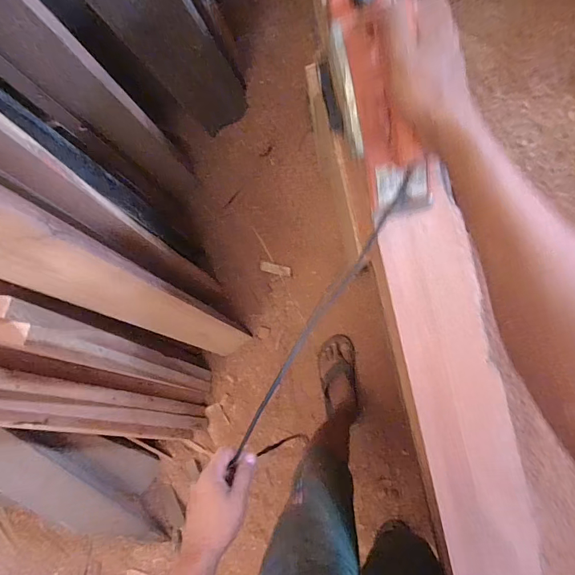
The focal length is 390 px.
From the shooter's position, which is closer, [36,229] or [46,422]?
[36,229]

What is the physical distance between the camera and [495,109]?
678 mm

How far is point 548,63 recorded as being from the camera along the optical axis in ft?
2.177

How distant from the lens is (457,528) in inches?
17.88

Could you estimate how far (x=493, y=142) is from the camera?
29.7cm

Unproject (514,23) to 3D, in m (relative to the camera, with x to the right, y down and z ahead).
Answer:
(0.407, -0.474, 0.701)

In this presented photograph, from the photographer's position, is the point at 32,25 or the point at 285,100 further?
the point at 285,100

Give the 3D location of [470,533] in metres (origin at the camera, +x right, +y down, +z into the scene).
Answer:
(0.212, 0.285, 0.452)

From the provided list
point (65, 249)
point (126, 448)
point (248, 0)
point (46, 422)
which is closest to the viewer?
point (65, 249)

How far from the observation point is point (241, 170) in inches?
44.68

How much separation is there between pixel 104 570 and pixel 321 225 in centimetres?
144.3

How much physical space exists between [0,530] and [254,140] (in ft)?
5.852

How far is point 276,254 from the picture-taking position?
1.195m

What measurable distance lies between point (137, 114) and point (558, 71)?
2.691 ft

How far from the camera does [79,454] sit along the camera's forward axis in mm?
1081

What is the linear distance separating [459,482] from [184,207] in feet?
3.120

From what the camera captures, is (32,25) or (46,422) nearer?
(32,25)

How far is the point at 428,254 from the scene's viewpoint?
47.5 centimetres

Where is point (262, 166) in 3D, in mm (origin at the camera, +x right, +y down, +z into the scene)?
(-71, -339, 1095)

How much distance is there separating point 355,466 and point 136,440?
2.281ft

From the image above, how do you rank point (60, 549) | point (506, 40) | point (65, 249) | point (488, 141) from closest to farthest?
point (488, 141) → point (65, 249) → point (506, 40) → point (60, 549)

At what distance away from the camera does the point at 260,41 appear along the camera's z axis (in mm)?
1012

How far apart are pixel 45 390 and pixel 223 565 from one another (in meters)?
0.959
